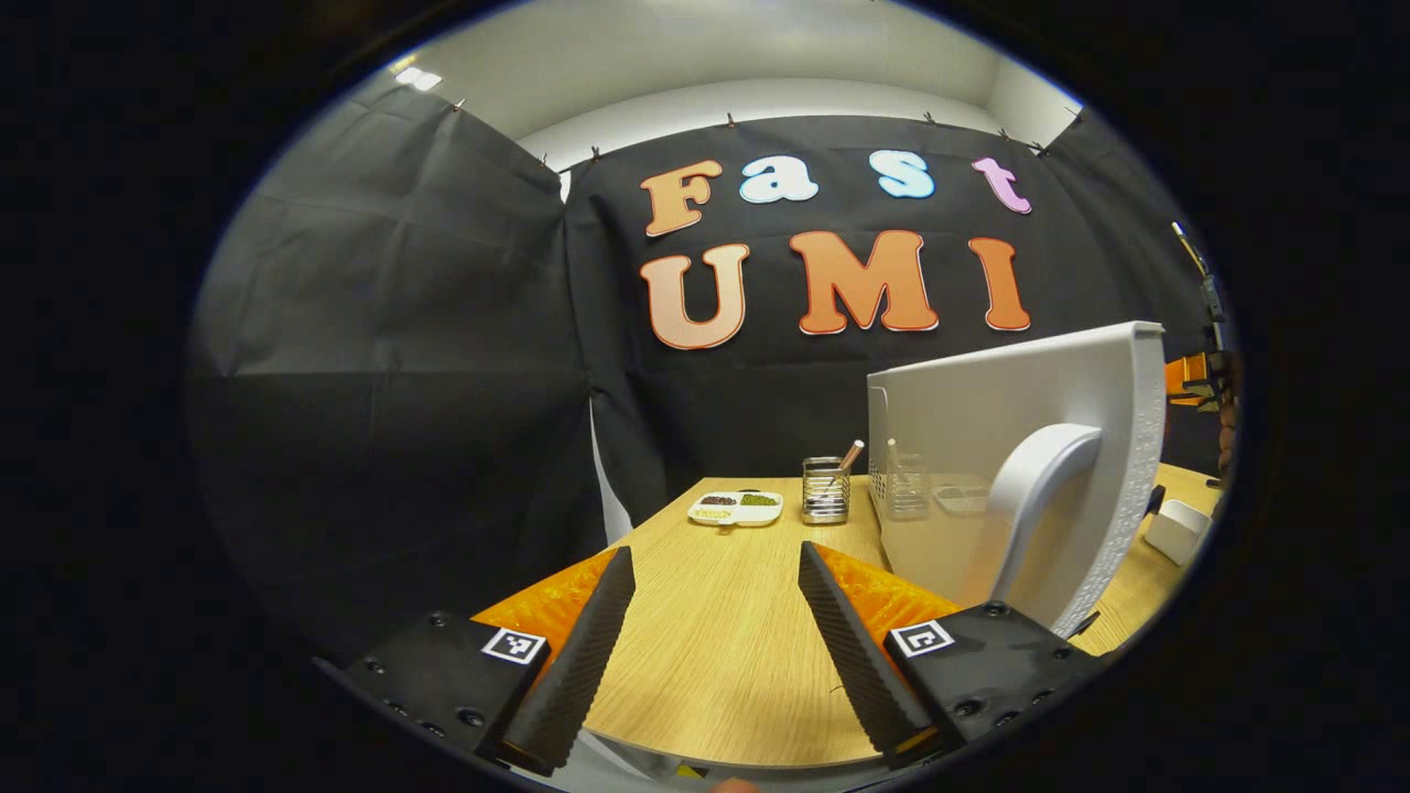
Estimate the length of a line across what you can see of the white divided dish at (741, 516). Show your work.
True size: about 16.5 cm
Edges: (689, 509), (781, 509)
Apparent size = 781 - 689 = 92 px
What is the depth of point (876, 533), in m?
0.448
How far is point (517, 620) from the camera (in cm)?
7.5
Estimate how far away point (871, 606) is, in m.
0.082
